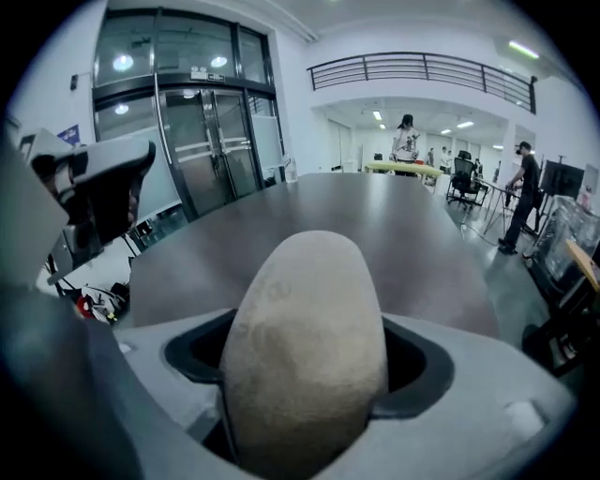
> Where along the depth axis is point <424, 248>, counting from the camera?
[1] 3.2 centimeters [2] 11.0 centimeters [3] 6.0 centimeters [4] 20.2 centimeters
[4] 20.2 centimeters
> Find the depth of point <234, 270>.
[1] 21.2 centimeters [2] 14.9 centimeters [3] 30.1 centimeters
[1] 21.2 centimeters
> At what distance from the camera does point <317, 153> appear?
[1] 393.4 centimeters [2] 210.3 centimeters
[1] 393.4 centimeters
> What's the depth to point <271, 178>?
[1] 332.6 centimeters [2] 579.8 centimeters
[1] 332.6 centimeters
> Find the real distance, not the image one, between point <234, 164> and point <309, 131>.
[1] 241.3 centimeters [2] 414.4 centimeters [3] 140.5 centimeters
[1] 241.3 centimeters
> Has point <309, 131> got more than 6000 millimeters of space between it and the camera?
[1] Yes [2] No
[2] No
